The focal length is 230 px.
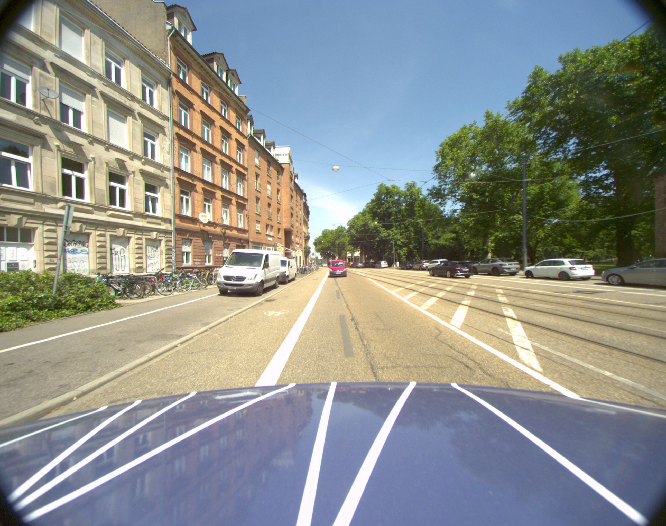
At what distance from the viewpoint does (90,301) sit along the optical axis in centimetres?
753

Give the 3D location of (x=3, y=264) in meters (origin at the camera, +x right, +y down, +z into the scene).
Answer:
(-13.44, -0.06, 9.50)

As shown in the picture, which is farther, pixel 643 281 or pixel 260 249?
pixel 260 249

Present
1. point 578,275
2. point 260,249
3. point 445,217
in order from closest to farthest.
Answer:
point 578,275
point 260,249
point 445,217

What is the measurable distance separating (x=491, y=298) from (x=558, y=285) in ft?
28.9

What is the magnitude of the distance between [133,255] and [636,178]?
40.4 meters

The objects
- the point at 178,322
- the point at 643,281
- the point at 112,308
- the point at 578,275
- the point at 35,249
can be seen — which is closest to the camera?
the point at 178,322

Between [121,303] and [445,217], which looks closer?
[121,303]

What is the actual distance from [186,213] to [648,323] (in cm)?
2332

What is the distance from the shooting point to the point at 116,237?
1307 cm

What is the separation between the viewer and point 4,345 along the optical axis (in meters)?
4.74

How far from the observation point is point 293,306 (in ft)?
30.5

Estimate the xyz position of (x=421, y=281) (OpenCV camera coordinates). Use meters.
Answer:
(6.91, 1.26, 18.59)

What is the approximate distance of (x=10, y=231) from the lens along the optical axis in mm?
9679

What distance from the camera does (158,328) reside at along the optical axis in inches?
241

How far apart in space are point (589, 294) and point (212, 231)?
24.2 m

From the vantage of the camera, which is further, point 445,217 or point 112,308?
point 445,217

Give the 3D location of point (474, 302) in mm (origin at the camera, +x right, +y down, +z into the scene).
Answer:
(5487, 1439, 9137)

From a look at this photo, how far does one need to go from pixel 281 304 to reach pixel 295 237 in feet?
102

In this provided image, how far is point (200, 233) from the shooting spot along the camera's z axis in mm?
18516

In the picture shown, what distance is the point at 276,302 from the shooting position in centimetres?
1056

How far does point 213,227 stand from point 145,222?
5671mm

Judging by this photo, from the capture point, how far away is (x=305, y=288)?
50.7 feet
